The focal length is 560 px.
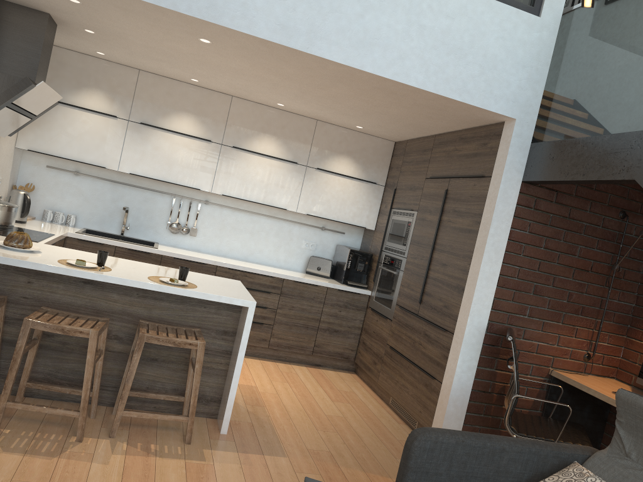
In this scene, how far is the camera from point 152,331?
3.19 meters

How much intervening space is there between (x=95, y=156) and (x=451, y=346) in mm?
3503

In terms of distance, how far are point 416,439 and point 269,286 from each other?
10.2ft

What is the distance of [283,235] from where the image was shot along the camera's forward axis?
589 centimetres

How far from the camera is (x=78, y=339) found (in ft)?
11.1

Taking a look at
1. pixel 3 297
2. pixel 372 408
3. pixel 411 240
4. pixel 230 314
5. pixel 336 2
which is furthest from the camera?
pixel 411 240

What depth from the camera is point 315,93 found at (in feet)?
14.4

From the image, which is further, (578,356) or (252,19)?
(578,356)

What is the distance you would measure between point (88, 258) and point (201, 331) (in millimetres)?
923

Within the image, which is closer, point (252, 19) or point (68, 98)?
point (252, 19)

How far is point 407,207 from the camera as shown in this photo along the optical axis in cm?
518

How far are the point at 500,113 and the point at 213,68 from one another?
2198mm

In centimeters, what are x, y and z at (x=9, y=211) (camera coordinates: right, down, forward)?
(-227, -21, 406)

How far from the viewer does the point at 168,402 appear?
3571 mm

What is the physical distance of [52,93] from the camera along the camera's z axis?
4.05 m

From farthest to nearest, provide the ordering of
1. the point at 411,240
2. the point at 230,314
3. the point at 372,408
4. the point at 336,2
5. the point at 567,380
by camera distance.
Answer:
the point at 411,240 > the point at 372,408 > the point at 567,380 > the point at 230,314 > the point at 336,2

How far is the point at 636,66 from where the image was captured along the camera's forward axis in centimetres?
313

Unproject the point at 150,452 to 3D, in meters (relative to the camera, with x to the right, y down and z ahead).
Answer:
(-0.92, 1.14, 3.01)

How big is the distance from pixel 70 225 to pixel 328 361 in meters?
2.80

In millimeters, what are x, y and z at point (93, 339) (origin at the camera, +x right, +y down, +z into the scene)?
(-1201, 517, 2930)

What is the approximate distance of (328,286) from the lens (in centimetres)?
545

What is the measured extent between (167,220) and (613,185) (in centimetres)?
397

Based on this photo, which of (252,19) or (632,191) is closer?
(252,19)
